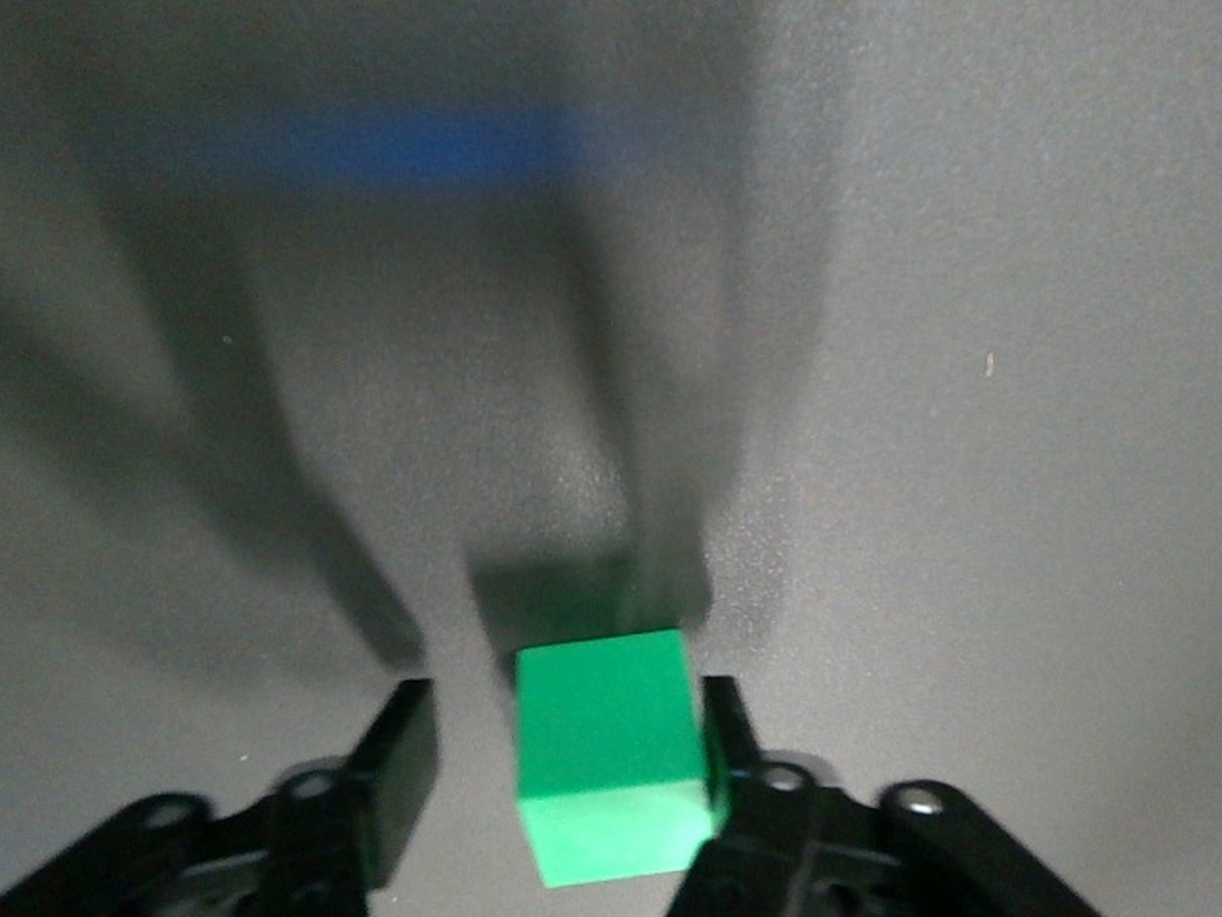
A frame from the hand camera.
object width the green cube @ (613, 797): 3.3 cm
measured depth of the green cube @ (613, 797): 13.1 cm
